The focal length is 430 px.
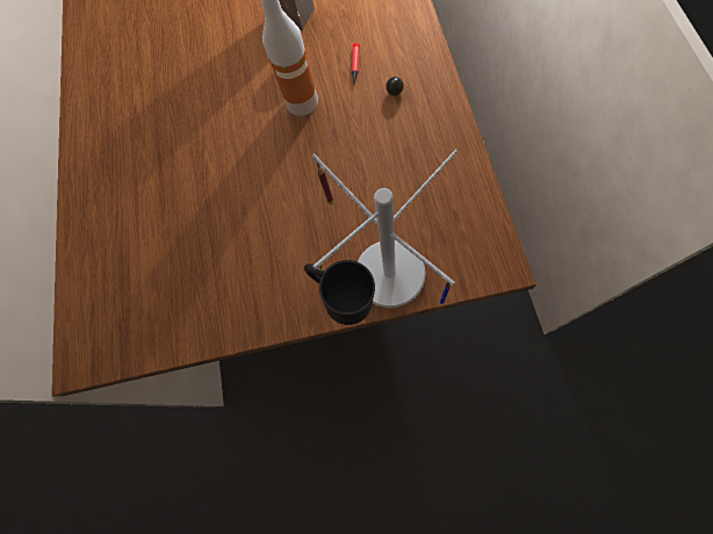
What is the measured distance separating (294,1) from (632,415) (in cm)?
166.6

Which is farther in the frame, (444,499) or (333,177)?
(444,499)

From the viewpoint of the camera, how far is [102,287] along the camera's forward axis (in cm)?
90.6

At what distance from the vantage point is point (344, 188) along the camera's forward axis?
0.64 metres

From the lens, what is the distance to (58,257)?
0.94 m

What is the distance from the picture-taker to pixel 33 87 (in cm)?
99.6

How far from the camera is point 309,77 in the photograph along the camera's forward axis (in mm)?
916

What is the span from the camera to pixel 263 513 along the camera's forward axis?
1.52 meters

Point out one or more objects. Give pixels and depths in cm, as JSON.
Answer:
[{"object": "mug", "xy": [345, 290], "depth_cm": 65.9}]

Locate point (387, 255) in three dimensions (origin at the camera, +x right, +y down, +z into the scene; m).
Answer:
(0.051, -0.019, 0.715)

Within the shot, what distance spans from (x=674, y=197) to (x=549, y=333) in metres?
0.91

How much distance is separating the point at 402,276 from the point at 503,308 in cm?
97.2

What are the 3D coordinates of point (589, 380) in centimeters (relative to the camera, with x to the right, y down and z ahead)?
(84.1, 40.9, 155.4)

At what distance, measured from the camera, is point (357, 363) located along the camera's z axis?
1654 millimetres

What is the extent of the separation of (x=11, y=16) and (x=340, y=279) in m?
1.02

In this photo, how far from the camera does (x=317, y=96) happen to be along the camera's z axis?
1.00m

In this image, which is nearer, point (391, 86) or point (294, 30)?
point (294, 30)
